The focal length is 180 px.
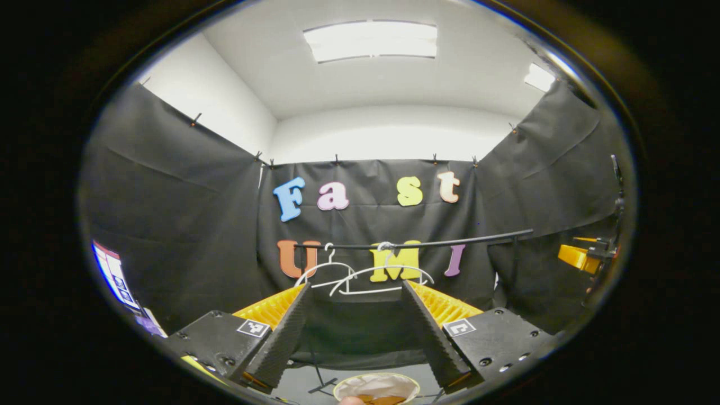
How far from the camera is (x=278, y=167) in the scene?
130.2 centimetres

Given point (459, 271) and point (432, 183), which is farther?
point (432, 183)

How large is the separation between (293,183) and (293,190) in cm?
5.9

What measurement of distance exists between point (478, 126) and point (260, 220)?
2407 millimetres

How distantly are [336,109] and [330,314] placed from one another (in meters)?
2.51

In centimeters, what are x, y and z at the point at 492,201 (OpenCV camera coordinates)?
(79.8, -3.1, 92.6)

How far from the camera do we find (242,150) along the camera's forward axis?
1.10m

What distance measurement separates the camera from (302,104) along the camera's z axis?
202.2 cm

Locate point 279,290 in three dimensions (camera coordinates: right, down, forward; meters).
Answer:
(-0.548, 0.624, 0.972)

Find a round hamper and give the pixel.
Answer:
(343, 385)

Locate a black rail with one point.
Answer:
[450, 243]

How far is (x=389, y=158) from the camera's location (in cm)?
124.7

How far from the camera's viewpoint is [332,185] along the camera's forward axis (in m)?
1.19

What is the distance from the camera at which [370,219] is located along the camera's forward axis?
109.4cm

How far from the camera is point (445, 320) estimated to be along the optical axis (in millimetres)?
80

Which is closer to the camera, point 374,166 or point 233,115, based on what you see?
point 374,166

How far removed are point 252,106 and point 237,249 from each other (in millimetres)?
2124

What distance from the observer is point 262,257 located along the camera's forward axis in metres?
1.04
